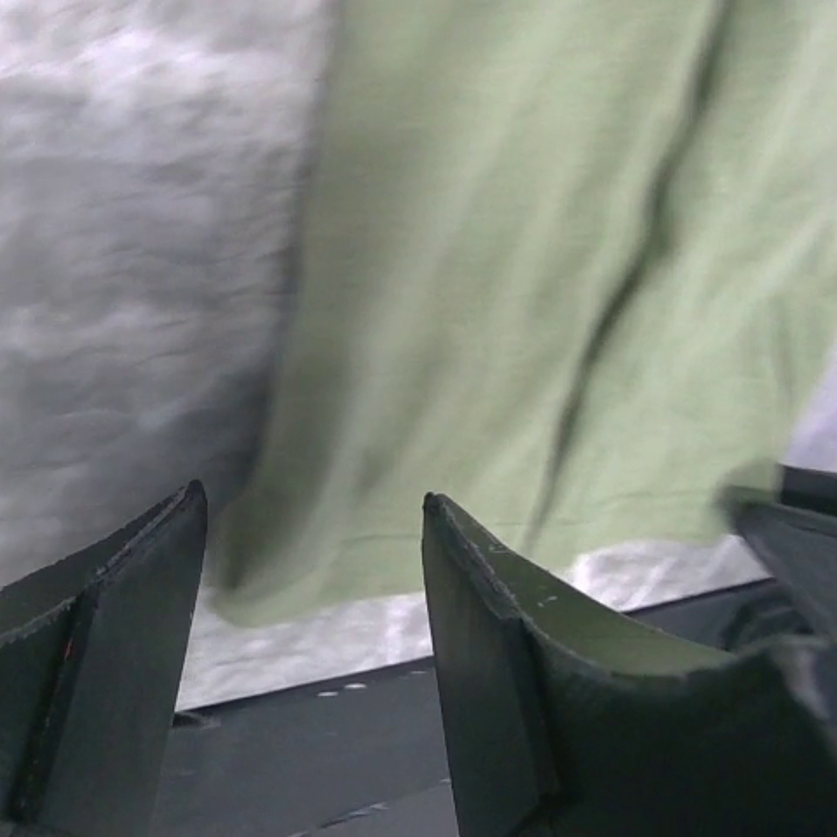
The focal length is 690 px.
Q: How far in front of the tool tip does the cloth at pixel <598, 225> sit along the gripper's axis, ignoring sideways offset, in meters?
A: About 0.088 meters.
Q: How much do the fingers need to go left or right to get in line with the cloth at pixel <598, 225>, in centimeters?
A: Roughly 7.9 centimeters to the right for the cloth at pixel <598, 225>.
